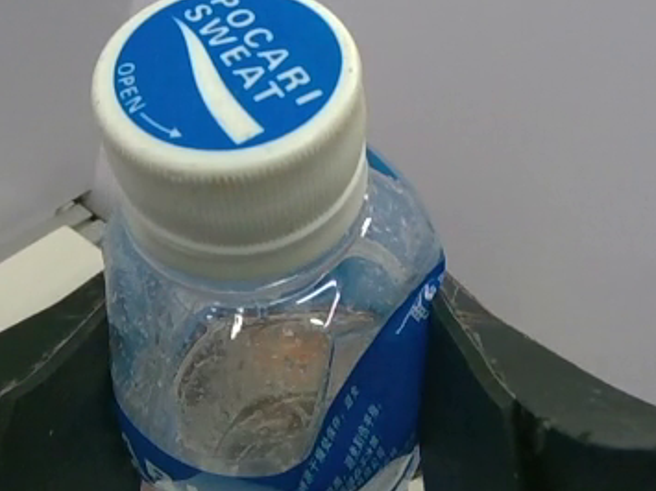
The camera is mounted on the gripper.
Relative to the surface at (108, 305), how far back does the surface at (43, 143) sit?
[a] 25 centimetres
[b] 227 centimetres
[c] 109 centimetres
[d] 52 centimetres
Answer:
[d] 52 centimetres
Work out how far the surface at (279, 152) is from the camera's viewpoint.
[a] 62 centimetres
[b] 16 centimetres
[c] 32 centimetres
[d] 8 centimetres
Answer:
[d] 8 centimetres
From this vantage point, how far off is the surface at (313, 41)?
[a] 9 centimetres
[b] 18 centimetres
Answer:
[a] 9 centimetres
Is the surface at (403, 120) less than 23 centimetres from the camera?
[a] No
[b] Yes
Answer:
[a] No
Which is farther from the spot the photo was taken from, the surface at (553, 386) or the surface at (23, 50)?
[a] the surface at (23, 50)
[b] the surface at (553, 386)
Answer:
[a] the surface at (23, 50)
